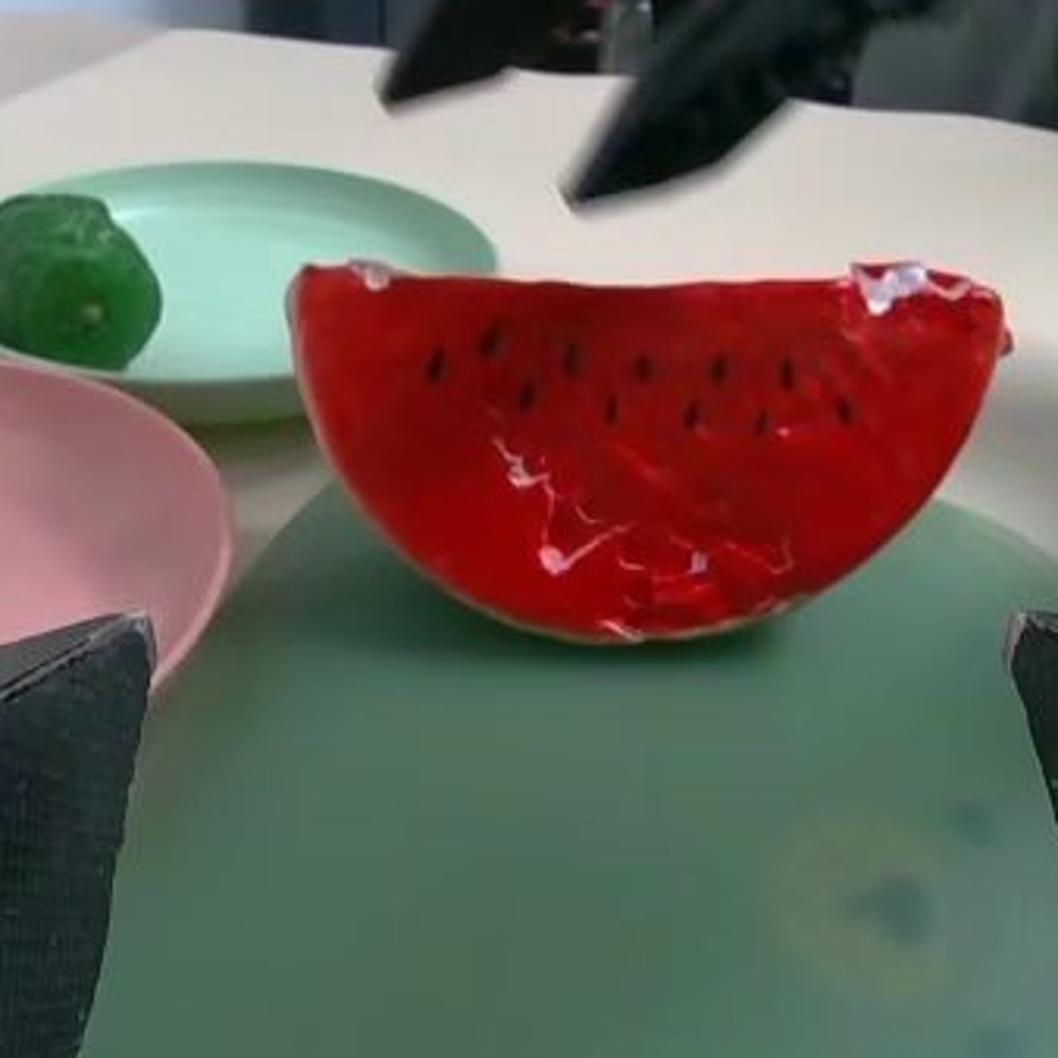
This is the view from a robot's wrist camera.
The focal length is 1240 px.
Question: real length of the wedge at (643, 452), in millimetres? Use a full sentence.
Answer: Based on the photo, the length of the wedge at (643, 452) is estimated at 139mm.

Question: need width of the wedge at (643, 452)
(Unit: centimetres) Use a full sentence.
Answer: The true width of the wedge at (643, 452) is 7.8cm.

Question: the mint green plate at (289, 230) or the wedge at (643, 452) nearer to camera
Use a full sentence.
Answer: Checking the mint green plate at (289, 230) against the wedge at (643, 452), the one with less depth is the wedge.

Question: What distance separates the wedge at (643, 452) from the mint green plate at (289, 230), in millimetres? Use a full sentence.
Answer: From the wedge at (643, 452) to the mint green plate at (289, 230) it is 273mm.

